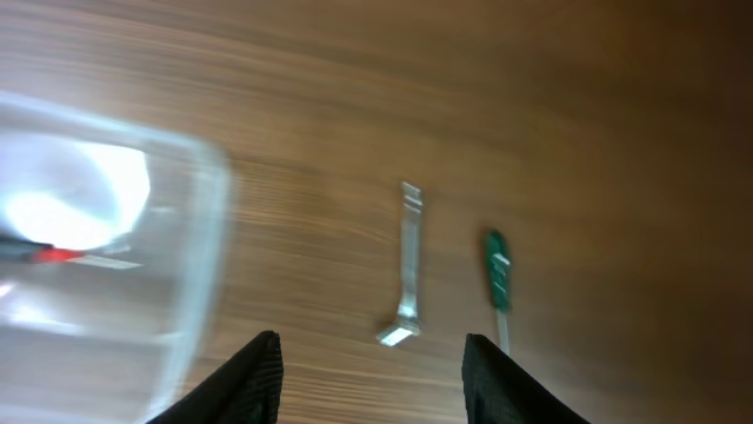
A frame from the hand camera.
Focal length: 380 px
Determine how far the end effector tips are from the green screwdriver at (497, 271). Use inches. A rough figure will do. 11
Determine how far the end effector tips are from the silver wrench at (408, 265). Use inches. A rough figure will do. 10
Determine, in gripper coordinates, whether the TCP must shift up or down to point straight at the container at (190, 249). down
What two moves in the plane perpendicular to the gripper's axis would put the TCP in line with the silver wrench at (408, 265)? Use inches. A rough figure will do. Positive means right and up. (1, -5)
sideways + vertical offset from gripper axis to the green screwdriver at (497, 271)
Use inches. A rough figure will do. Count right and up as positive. (4, -5)
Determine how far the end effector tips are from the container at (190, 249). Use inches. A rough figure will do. 11
